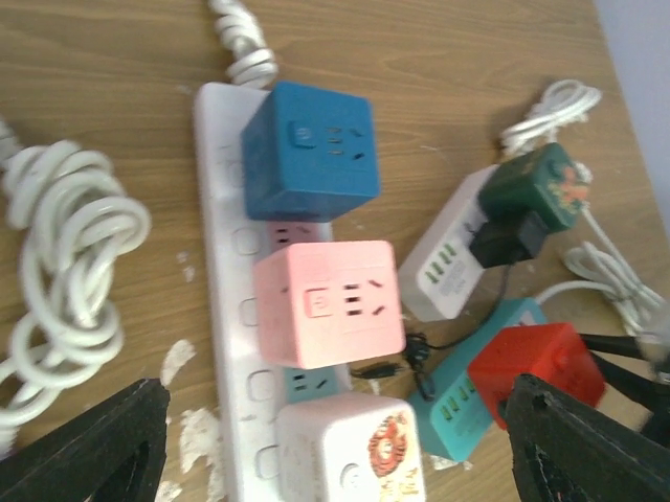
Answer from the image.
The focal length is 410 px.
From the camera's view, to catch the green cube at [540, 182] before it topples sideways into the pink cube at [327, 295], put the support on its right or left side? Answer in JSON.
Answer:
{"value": "left"}
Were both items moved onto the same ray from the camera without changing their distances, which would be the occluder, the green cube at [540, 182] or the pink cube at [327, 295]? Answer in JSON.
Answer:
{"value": "the pink cube"}
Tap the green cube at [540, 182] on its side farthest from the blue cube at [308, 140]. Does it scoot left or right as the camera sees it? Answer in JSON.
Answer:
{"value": "left"}
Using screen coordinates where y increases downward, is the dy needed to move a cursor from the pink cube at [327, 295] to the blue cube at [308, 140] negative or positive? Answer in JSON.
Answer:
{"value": "negative"}
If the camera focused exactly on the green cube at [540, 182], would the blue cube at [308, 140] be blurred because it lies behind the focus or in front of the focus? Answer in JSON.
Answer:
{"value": "in front of the focus"}
